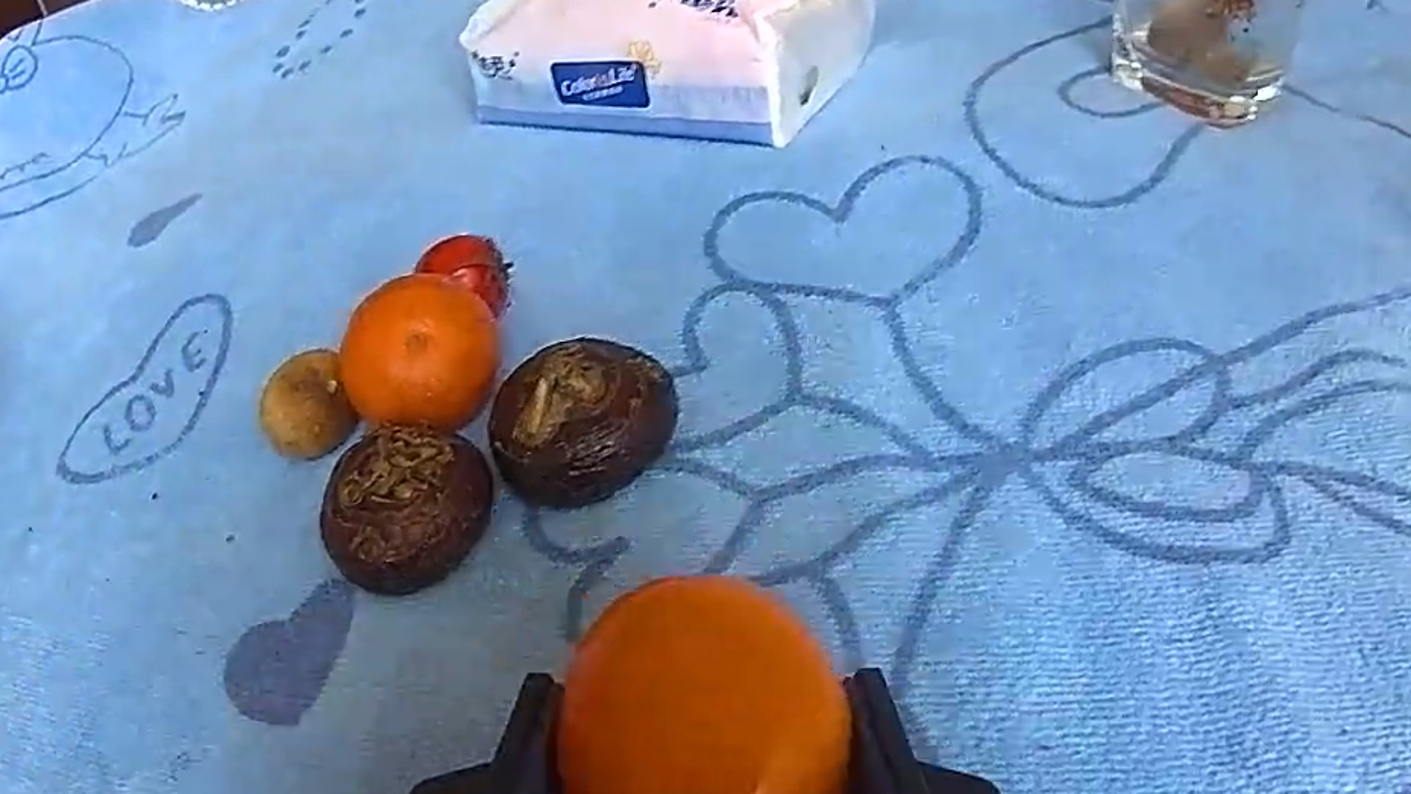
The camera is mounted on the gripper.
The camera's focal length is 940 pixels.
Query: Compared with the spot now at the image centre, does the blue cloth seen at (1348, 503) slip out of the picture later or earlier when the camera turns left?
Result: earlier
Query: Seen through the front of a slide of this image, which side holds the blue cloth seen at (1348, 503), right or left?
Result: right
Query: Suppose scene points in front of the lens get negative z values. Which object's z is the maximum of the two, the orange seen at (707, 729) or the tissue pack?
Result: the orange
